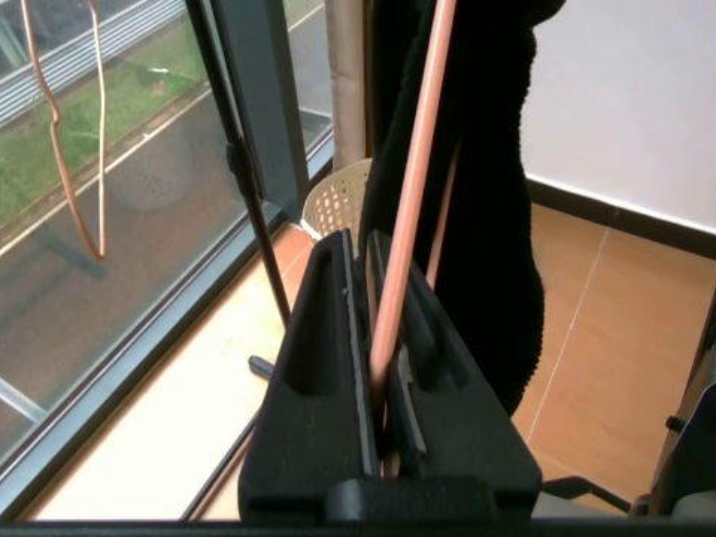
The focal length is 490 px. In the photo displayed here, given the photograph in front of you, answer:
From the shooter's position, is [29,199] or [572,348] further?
[572,348]

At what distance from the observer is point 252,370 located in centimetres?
133.5

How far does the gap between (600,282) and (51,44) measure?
1513 millimetres

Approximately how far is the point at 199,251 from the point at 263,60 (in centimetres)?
60.4

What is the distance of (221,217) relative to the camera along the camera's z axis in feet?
5.050

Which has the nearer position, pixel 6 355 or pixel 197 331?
pixel 6 355

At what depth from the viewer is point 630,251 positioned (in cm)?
156.4

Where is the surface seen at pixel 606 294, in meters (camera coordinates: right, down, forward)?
(0.720, 0.076, 1.467)

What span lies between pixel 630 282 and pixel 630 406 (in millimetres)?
406

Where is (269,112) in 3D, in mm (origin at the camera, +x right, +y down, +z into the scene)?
(-258, -448, 1384)

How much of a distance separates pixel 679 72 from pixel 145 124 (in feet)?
4.281

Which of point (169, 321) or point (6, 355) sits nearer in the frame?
point (6, 355)

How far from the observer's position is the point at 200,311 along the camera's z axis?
146.0 cm

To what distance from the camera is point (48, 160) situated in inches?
37.81

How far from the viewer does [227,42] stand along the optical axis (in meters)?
1.250

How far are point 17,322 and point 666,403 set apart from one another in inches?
61.04

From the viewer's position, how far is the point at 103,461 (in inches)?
46.37

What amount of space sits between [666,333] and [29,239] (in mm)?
1603

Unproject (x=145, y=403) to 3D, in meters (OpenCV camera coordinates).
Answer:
(-0.580, 0.368, 1.281)

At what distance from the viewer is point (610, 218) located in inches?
62.62

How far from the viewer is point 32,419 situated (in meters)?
1.156
